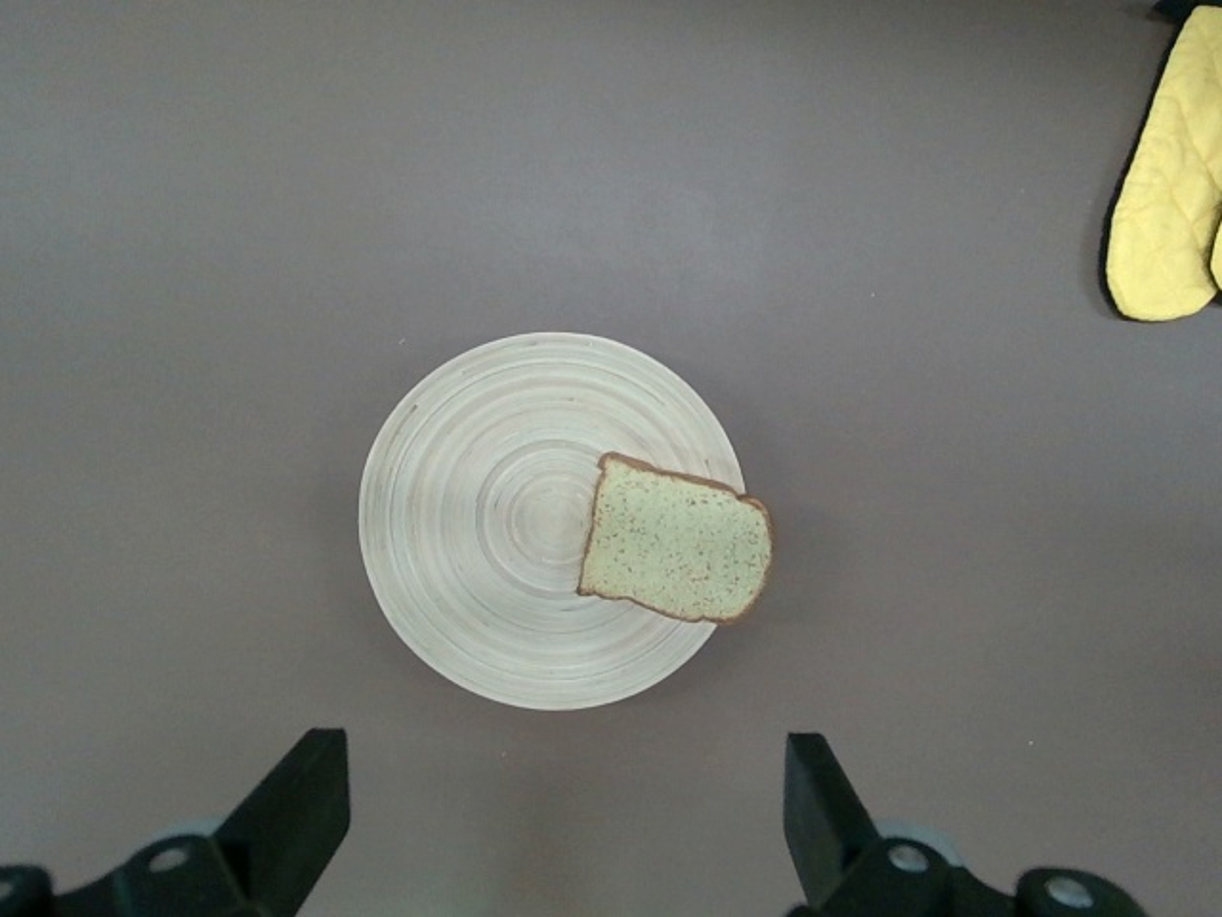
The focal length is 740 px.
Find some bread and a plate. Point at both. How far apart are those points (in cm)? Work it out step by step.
Bread: pixel (680, 545), depth ~ 56.3 cm
Plate: pixel (482, 469), depth ~ 58.8 cm
Gap across the image ~ 16.6 cm
Depth gap = 58.8 - 56.3 = 2.5 cm
Straight-line distance = sqrt(gap across the image**2 + depth gap**2) = sqrt(16.6**2 + 2.5**2) = 16.8 cm
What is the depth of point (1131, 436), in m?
0.595
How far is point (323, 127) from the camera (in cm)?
55.8
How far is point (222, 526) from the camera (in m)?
0.608
